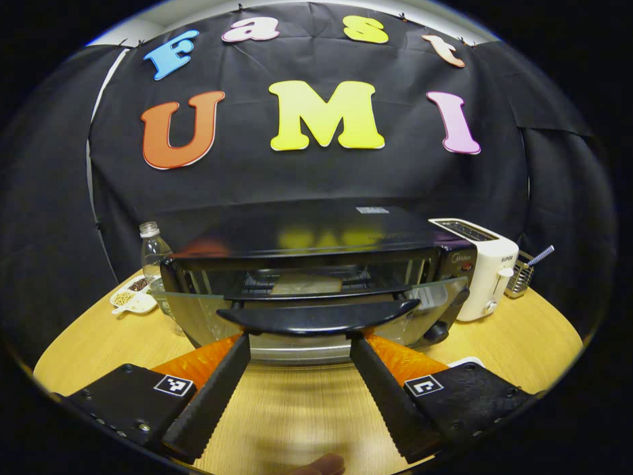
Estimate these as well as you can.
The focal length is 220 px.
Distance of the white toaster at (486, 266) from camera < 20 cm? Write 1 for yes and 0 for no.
0
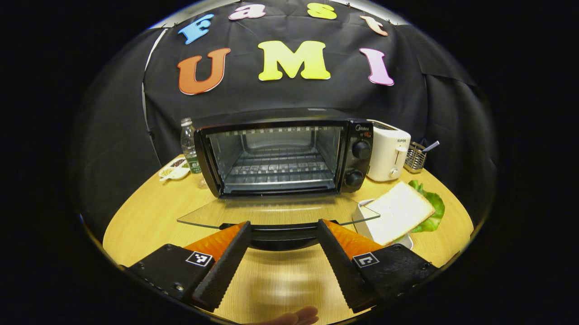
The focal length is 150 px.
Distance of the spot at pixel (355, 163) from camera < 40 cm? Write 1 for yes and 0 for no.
1
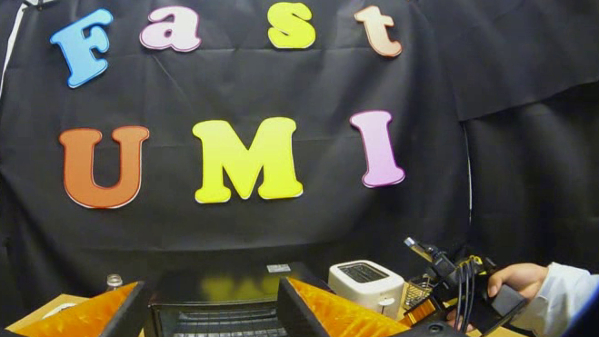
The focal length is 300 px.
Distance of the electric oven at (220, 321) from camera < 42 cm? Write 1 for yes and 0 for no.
0
